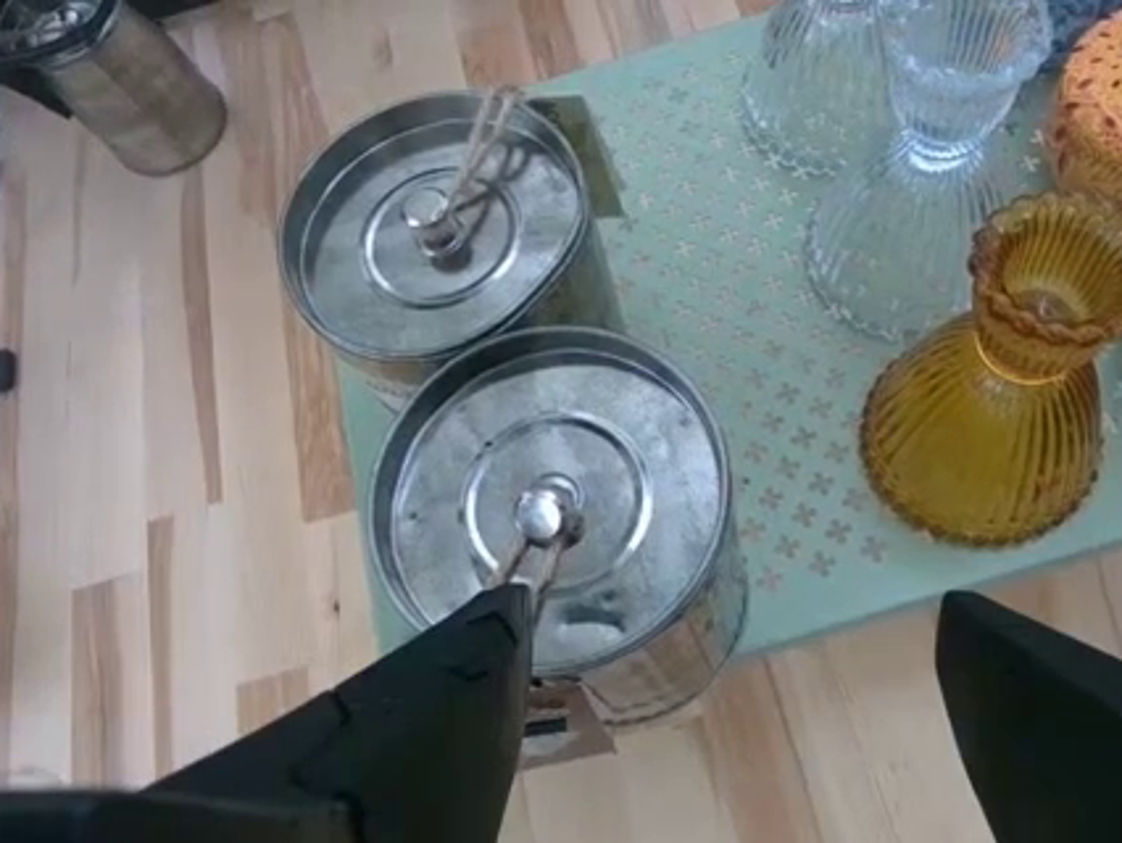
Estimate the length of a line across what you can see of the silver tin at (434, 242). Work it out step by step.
Actual span ≈ 7.3 cm
Opposite edges: (293, 295), (582, 188)
Span in pixels = √((582 − 293)² + (295 − 188)²) = 308 px
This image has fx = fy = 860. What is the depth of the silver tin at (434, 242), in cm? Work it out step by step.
Distance from the camera = focal length × actual span / span in pixels = 860 × 7.3 / 308 = 20.4 cm
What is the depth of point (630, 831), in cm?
36.9
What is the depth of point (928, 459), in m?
0.228
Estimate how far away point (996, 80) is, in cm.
19.5
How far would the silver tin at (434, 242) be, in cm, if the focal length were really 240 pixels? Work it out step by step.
Distance from the camera = focal length × actual span / span in pixels = 240 × 7.3 / 308 = 5.7 cm
